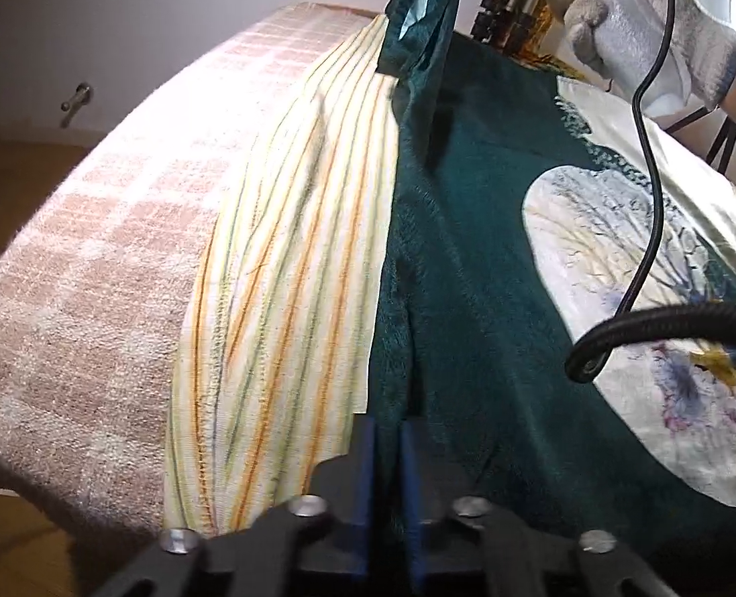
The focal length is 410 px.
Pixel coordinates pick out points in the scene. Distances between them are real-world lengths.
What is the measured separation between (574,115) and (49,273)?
44.4 centimetres

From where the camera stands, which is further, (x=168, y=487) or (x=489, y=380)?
(x=489, y=380)

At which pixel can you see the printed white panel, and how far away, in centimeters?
(634, 401), 15.1 centimeters

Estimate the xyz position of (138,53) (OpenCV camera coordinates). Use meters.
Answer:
(-0.416, -0.445, 0.561)

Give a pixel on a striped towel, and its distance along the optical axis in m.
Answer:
(281, 283), 0.155 m

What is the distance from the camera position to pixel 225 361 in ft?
0.440

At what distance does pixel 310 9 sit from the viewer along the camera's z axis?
42.3 centimetres

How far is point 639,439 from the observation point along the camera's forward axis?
0.459ft

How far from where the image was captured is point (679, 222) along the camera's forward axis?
10.81 inches

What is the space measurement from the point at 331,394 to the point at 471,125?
0.221 metres

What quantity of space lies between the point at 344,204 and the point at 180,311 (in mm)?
89

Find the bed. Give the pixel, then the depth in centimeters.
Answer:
(107, 269), 14.8 centimeters

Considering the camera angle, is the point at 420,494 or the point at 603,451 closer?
the point at 420,494

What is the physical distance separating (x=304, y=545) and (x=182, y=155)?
20.1 cm

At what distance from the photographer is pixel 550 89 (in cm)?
38.3

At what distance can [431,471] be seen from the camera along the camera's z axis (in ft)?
0.292

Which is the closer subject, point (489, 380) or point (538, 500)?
point (538, 500)

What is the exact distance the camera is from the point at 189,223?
0.170 metres

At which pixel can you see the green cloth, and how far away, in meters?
[469,269], 0.174 meters

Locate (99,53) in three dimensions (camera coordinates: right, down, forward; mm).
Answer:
(-511, -468, 555)

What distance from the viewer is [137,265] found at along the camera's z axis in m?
0.152
